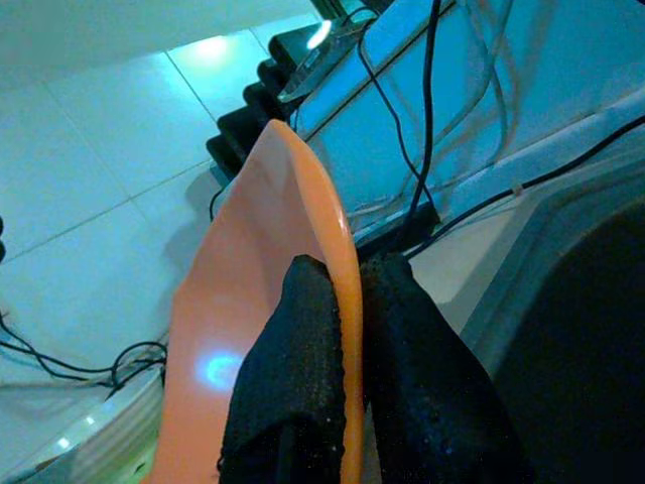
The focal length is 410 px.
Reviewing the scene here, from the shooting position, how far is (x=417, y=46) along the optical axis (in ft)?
1.42

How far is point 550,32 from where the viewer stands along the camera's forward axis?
362mm

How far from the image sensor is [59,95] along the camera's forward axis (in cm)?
84.6

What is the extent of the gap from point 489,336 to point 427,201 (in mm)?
300

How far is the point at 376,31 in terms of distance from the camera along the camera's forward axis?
17.26 inches

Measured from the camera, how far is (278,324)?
7.0 centimetres

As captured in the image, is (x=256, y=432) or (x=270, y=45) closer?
(x=256, y=432)

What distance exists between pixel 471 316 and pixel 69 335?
0.71 metres

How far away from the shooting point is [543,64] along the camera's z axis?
0.38 metres

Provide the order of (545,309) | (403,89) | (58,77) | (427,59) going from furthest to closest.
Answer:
1. (58,77)
2. (403,89)
3. (427,59)
4. (545,309)

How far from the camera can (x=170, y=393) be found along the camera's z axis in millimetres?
225

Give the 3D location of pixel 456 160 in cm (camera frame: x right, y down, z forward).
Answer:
(16.3, -9.5, 48.7)

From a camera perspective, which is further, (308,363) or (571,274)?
(571,274)

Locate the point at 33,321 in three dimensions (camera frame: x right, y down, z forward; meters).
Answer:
(-0.503, 0.144, 0.694)

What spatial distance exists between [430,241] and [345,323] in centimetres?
42.5

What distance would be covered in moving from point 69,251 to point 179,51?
0.56 metres

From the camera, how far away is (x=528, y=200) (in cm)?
39.6

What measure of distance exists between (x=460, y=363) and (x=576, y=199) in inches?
13.22

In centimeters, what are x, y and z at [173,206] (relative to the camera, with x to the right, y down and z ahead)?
(-32.8, -7.1, 88.3)

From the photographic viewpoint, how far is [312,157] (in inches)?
4.22

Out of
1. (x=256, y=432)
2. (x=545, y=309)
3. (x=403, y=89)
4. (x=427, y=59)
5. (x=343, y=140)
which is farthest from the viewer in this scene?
(x=343, y=140)

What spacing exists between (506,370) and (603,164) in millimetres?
239

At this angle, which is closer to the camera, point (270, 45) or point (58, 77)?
point (270, 45)
